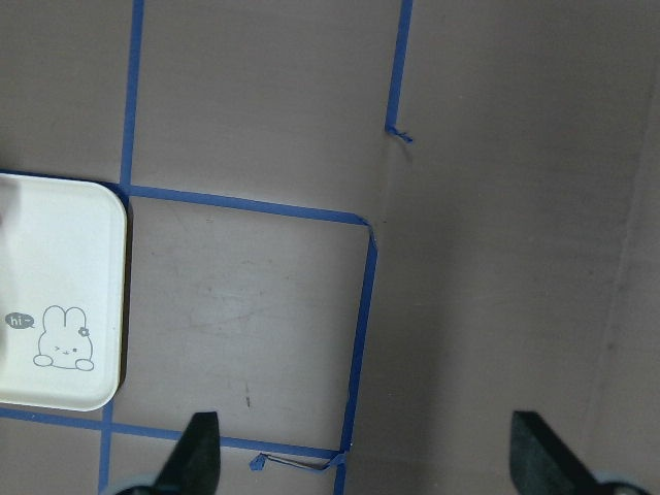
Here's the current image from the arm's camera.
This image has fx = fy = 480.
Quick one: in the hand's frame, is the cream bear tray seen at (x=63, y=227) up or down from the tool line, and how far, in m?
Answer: 0.047 up
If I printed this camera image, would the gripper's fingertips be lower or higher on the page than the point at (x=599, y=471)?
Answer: higher
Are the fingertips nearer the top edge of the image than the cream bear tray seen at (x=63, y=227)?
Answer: no
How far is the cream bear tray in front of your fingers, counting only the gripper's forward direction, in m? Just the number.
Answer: 0.304
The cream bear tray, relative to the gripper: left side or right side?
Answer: left
